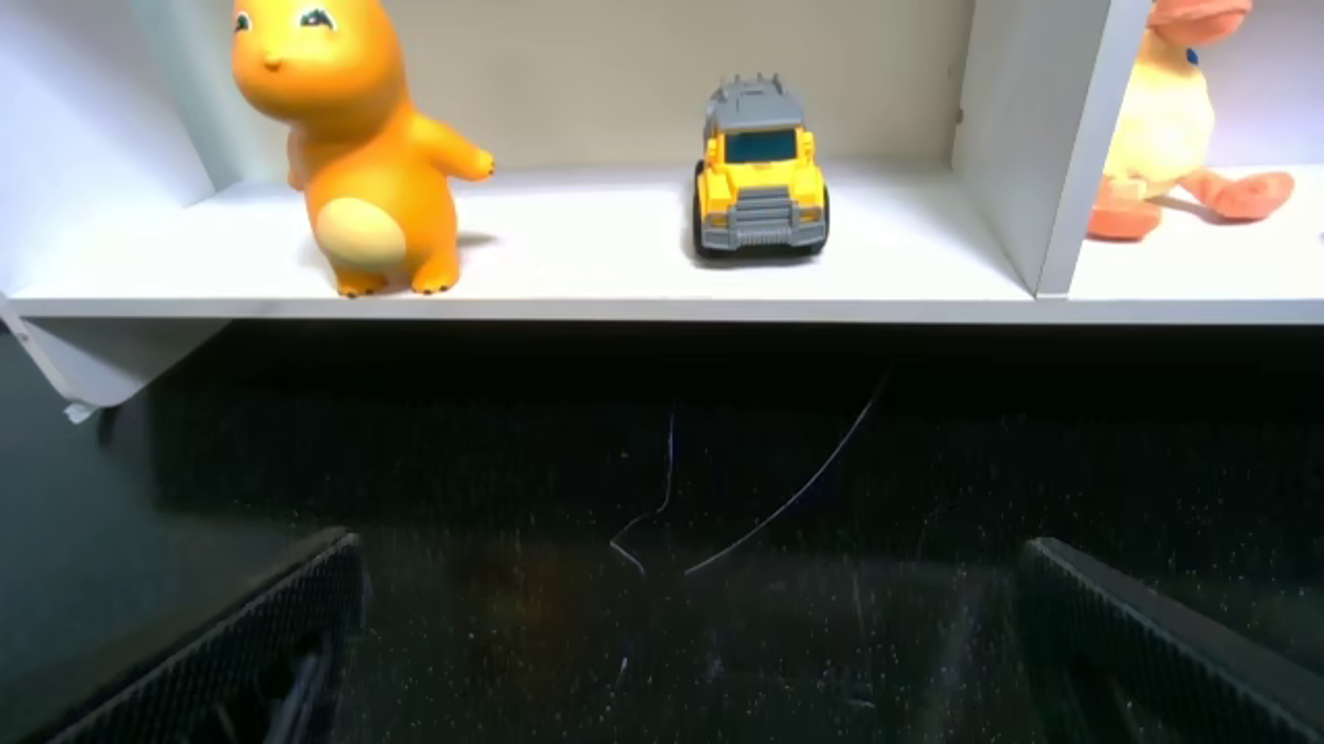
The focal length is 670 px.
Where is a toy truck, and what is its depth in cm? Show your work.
Location: (760, 189)
Edge pixels: (698, 166), (816, 166)
Span in pixels = 816 - 698 = 118 px
True span ≈ 5.4 cm
Distance from the camera = focal length × true span / span in pixels = 670 × 5.4 / 118 = 30.7 cm
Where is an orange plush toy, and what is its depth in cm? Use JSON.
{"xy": [319, 60], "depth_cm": 25.6}
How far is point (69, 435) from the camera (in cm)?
42.8
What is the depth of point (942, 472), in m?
0.33
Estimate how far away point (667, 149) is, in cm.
45.7
